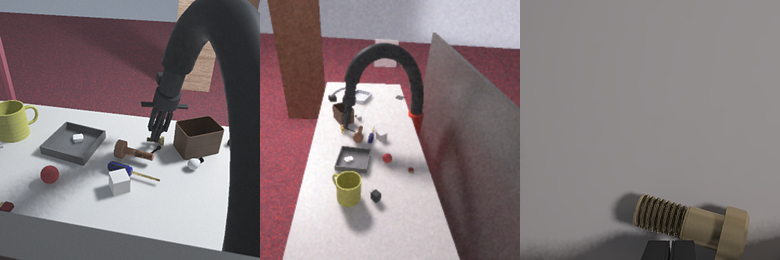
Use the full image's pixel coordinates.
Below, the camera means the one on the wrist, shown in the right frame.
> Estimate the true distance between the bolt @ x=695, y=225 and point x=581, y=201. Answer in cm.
6.5
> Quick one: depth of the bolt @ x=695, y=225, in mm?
142
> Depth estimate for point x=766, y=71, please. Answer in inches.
6.1
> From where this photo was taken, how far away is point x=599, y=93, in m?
0.176
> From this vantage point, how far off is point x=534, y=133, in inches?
7.3
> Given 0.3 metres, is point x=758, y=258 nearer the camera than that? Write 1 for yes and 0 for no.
1
